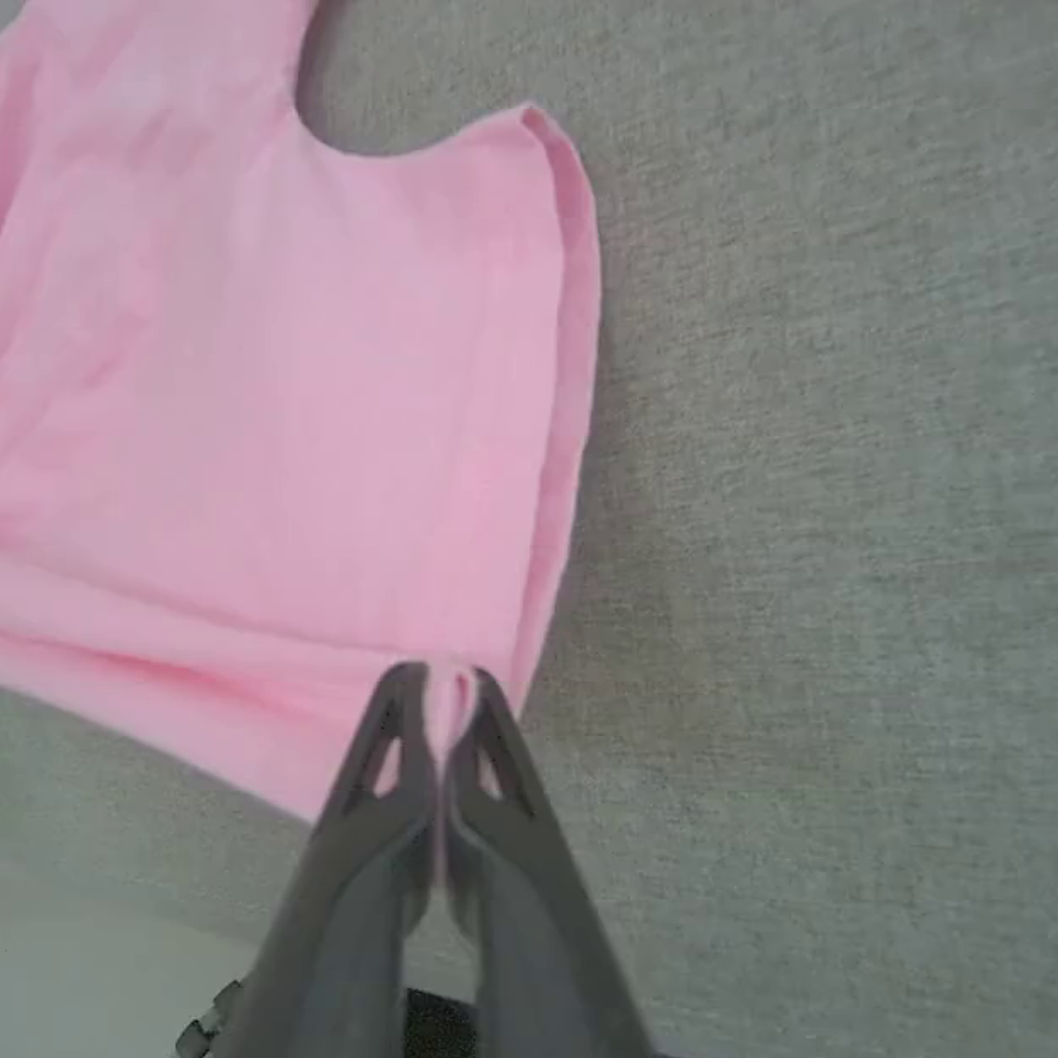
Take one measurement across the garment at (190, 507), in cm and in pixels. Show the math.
Actual size ≈ 14.7 cm
Opposite edges: (104, 723), (333, 151)
Size in the image = √((333 − 104)² + (723 − 151)²) = 616 px
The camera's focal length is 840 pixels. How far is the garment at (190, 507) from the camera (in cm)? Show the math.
Distance from the camera = focal length × actual size / size in the image = 840 × 14.7 / 616 = 20.0 cm
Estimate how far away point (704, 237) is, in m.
0.15
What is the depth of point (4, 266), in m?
0.31
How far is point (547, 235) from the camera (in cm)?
15.7
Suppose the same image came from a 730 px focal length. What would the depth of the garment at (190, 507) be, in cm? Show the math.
Distance from the camera = focal length × actual size / size in the image = 730 × 14.7 / 616 = 17.4 cm
